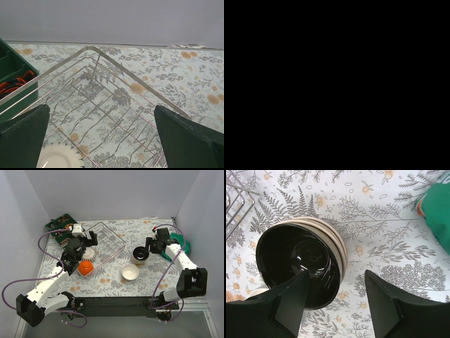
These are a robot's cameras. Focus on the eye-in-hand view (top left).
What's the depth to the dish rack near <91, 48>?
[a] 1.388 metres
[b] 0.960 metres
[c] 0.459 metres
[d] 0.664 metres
c
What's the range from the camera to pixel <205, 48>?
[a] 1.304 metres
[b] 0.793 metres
b
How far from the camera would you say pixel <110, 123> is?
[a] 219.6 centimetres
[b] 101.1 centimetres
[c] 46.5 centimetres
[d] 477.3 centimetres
c
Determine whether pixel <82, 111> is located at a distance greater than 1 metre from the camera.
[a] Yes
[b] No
b
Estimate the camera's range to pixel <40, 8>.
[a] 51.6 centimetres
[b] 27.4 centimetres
a
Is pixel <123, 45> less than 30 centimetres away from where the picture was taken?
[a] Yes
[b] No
b
